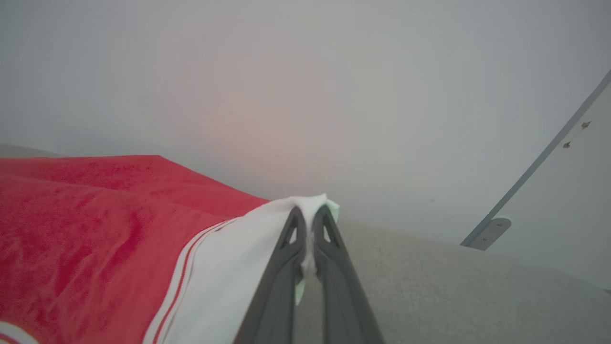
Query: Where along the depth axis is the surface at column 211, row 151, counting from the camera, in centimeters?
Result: The camera is 44.9 cm from the surface at column 211, row 151.
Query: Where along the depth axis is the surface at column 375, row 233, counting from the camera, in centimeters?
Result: The camera is 31.4 cm from the surface at column 375, row 233.
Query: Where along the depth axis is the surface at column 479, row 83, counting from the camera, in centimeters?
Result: The camera is 30.2 cm from the surface at column 479, row 83.
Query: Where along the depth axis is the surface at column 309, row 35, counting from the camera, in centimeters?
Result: The camera is 29.9 cm from the surface at column 309, row 35.
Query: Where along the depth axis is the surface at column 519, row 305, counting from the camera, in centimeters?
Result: The camera is 25.7 cm from the surface at column 519, row 305.
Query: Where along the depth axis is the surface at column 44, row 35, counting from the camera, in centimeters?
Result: The camera is 34.7 cm from the surface at column 44, row 35.
